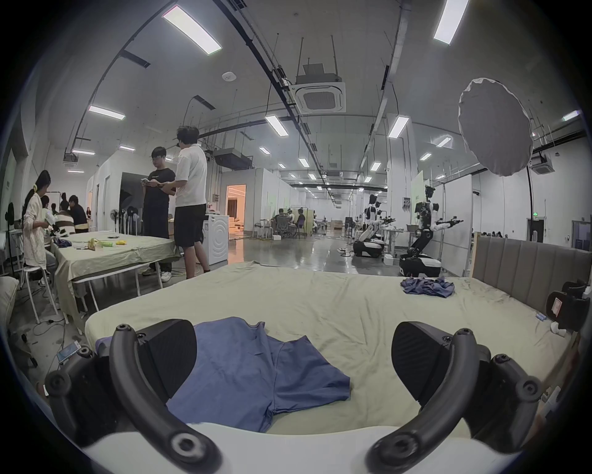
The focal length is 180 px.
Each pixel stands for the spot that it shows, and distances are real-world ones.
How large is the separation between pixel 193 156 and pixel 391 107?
6.87m

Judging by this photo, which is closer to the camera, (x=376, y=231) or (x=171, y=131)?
(x=376, y=231)

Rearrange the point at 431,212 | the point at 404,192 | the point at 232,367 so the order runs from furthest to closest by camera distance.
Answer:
the point at 404,192 > the point at 431,212 > the point at 232,367

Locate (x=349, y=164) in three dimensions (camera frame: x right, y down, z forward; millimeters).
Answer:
(2847, -3924, 8503)

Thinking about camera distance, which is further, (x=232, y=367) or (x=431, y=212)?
(x=431, y=212)

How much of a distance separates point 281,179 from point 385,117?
574.3 centimetres

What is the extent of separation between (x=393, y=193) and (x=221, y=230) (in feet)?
19.34

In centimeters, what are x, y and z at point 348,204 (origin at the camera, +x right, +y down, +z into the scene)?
(252.0, -162.1, 813.9)

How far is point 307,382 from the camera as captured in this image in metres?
0.29

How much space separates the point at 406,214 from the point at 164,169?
22.451 ft

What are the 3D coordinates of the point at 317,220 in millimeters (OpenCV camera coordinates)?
(1021, -852, 8329)

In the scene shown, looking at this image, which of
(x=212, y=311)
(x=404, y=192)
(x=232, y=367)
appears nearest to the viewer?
(x=232, y=367)

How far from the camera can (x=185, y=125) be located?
5998mm

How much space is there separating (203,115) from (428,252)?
30.674 ft

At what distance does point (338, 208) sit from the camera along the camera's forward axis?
8217mm

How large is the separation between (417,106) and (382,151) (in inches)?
108.10

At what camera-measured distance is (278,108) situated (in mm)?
5340

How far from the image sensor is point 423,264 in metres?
2.25

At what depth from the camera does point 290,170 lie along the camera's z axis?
8.57 m

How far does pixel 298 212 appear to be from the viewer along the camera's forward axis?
7733mm

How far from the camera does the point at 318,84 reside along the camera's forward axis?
234.1 centimetres

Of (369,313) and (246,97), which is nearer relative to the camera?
(369,313)

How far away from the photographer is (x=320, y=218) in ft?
27.33
